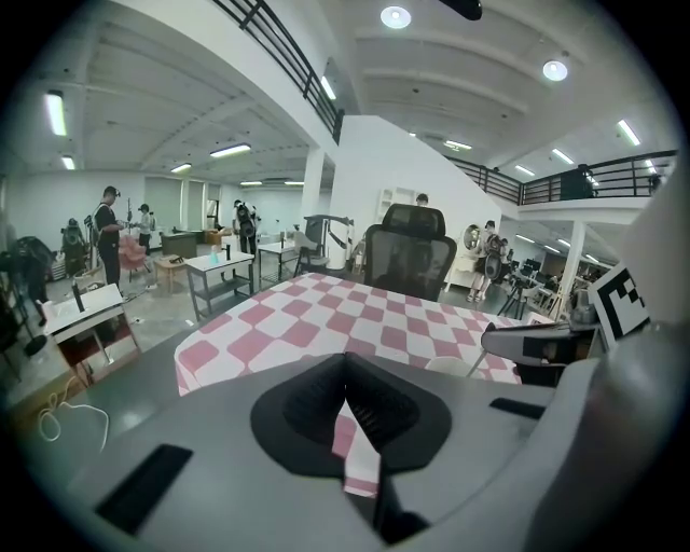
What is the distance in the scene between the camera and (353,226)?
3472 millimetres

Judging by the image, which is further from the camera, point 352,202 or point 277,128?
point 352,202

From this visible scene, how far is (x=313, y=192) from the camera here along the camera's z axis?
9.301 feet

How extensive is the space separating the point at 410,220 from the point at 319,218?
186.0 centimetres

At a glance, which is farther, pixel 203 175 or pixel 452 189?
pixel 203 175

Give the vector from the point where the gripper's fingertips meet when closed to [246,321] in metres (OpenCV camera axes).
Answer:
(-0.243, 0.070, 0.244)

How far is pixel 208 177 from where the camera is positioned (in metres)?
4.683

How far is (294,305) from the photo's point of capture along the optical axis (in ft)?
1.522

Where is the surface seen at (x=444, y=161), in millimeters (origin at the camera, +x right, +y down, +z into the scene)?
(2251, -2440, 2862)

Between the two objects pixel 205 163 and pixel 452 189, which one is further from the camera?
pixel 205 163

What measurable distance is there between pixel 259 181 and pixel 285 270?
4164 millimetres

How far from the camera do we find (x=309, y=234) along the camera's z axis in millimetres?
2575

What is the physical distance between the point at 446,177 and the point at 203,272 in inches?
177.05

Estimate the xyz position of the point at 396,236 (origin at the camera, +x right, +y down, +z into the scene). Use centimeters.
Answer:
(31.5, -20.5, 93.0)

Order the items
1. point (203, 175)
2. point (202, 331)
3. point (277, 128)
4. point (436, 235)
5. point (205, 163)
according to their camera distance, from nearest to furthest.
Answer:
point (202, 331)
point (436, 235)
point (277, 128)
point (205, 163)
point (203, 175)

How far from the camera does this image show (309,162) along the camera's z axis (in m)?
2.706

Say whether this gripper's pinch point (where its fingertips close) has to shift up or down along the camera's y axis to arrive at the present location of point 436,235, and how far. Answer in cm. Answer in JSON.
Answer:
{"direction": "up", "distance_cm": 25.4}

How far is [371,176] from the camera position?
3.308 meters

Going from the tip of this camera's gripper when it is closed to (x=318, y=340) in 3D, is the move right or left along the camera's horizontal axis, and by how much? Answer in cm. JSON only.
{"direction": "left", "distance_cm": 6.2}

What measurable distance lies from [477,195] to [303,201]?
12.444 feet

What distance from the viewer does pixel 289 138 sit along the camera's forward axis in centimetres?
271.0

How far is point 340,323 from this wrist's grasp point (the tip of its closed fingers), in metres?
0.314

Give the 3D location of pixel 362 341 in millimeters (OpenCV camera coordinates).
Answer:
(46, 163, 358)

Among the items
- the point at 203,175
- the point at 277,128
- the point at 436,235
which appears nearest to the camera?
the point at 436,235

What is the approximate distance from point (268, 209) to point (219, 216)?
211.5cm

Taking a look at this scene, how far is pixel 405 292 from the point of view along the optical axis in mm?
923

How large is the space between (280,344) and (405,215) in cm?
89.8
